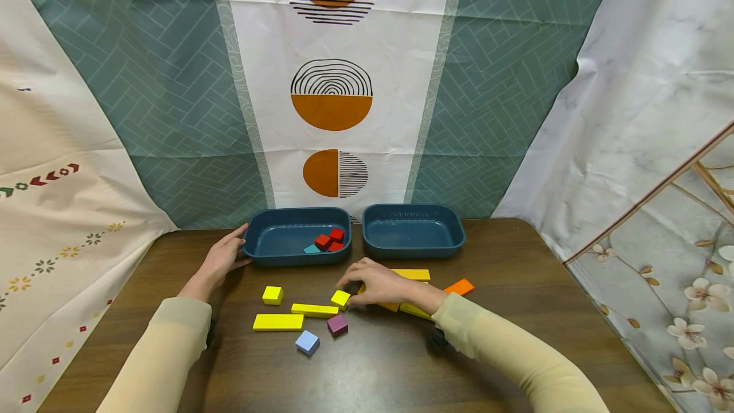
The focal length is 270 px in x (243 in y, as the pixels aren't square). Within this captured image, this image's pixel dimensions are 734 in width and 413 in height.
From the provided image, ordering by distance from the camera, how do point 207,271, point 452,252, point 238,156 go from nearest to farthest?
point 207,271 → point 238,156 → point 452,252

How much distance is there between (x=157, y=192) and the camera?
58.6 centimetres

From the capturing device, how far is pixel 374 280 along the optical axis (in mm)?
499

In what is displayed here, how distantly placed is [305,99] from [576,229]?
26.70 inches

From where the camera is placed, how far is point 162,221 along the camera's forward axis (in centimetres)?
64.3

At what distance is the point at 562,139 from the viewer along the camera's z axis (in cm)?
63.0

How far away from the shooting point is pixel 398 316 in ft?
1.844

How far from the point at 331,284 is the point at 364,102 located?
428 mm

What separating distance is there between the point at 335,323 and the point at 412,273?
0.201 meters

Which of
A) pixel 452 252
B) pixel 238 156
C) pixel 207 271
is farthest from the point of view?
pixel 452 252

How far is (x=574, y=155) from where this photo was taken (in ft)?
2.048

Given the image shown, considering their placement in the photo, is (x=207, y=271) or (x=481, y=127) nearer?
(x=207, y=271)

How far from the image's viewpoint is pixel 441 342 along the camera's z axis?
0.443m

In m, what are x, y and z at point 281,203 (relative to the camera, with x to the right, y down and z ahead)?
(-0.225, -0.010, 0.683)

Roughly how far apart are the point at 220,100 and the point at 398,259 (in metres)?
0.516

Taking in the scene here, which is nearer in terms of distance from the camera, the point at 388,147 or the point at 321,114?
the point at 321,114

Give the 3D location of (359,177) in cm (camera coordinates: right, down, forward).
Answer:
(-2.6, -8.1, 65.4)

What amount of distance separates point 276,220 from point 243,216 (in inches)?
3.43

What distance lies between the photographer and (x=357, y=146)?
595mm

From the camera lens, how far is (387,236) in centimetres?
69.5

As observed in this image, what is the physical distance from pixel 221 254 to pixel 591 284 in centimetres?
77.6

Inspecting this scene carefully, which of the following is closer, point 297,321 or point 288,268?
point 297,321

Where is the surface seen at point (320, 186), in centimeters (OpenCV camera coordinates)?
(-12.3, -5.5, 66.3)
